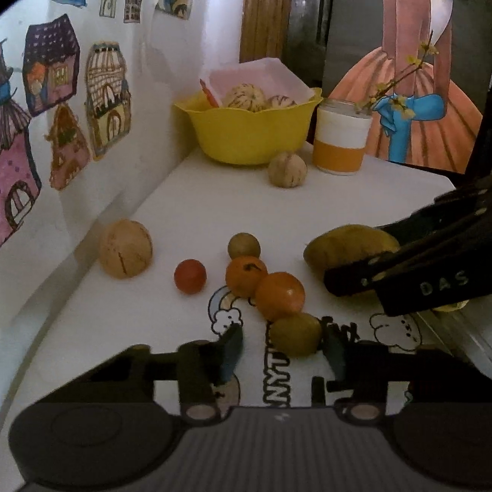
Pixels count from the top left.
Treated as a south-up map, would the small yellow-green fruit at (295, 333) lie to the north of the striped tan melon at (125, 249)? Yes
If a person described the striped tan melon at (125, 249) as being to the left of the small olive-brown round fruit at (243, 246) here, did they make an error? No
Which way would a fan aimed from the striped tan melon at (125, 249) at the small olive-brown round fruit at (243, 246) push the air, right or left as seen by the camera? Right
